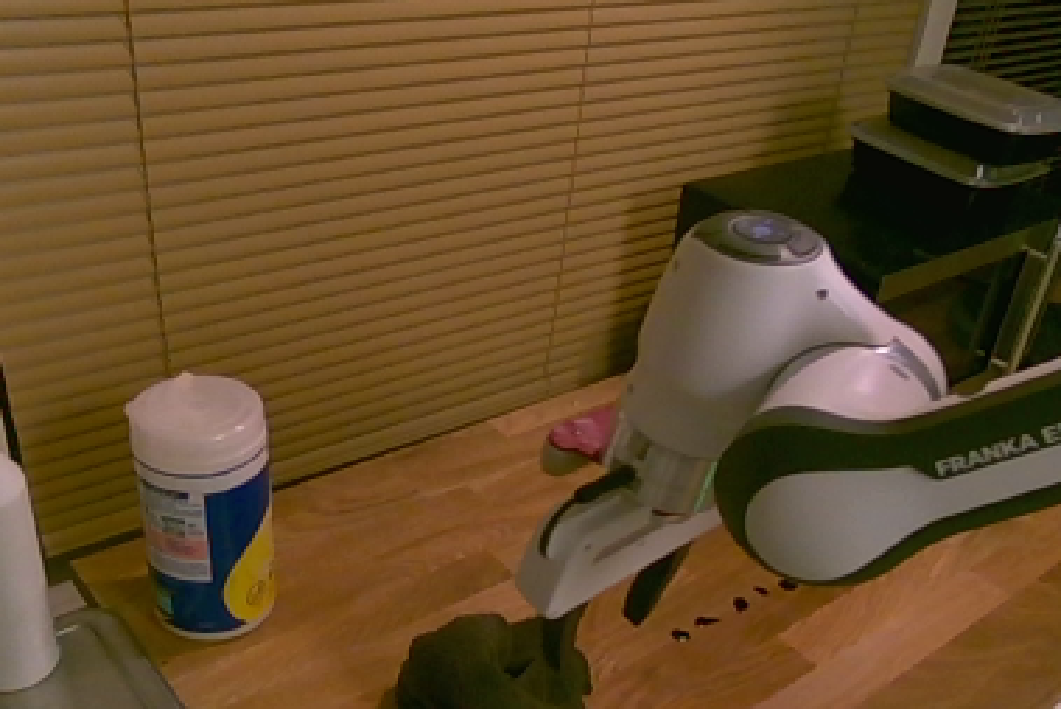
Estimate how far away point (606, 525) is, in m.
0.68
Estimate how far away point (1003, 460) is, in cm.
50.7
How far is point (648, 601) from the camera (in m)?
0.84
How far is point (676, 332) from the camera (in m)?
0.62
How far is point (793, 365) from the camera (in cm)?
62.2
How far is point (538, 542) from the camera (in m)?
0.69
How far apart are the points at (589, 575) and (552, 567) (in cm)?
3.4
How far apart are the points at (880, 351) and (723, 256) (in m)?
0.10
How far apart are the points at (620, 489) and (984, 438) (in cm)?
23.4
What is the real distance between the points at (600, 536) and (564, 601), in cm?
5.4
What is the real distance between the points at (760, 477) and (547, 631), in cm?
27.6
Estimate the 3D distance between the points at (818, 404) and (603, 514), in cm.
16.4
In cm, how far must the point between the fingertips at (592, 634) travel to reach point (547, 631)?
6.2
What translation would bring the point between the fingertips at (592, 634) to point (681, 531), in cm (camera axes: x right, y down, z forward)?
5.6, -8.2, -7.0
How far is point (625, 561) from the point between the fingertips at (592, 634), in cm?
12.2
